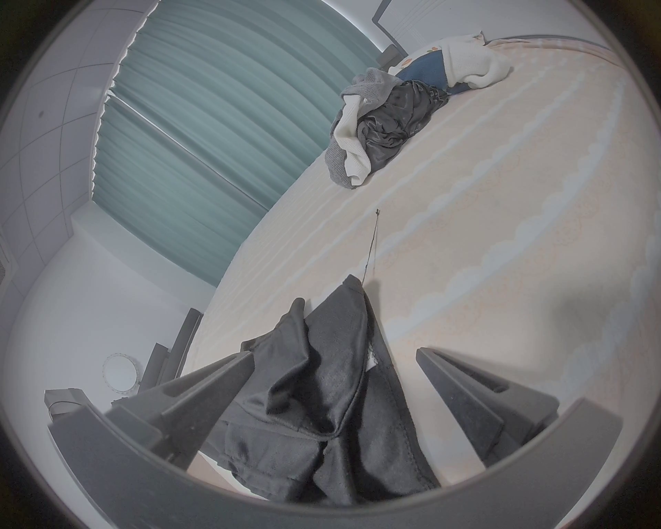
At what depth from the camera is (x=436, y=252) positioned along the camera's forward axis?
0.121 metres

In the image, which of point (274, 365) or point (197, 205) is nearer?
point (274, 365)

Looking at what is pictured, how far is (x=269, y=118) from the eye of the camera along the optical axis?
1149 millimetres

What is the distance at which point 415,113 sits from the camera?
0.788 ft

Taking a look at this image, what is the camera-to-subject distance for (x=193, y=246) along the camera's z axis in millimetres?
1910

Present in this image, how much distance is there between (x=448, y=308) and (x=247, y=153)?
177.2 cm

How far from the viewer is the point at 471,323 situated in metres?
0.080

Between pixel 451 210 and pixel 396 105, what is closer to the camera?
pixel 451 210

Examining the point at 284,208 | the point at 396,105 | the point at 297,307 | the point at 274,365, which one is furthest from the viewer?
the point at 284,208

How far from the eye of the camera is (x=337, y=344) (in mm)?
129

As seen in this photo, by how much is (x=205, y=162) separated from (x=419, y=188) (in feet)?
6.254

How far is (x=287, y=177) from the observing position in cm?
149.7

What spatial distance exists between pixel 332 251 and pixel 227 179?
5.729ft

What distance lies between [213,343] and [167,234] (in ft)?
7.217

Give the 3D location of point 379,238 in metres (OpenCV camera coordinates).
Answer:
(0.051, -0.027, 0.179)

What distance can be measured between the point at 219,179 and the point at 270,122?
2.354 ft

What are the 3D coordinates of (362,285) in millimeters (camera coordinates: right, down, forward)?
(29, 19, 160)

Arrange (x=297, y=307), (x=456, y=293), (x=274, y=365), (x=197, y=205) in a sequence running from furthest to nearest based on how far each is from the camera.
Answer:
(x=197, y=205) > (x=297, y=307) > (x=274, y=365) > (x=456, y=293)

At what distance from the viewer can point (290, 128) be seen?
4.003 feet

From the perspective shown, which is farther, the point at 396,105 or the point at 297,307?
the point at 396,105

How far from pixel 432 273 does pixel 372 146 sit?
0.786ft

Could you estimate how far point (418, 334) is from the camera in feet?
0.328

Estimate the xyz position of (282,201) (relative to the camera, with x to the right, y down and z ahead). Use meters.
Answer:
(-0.290, -0.380, 1.022)
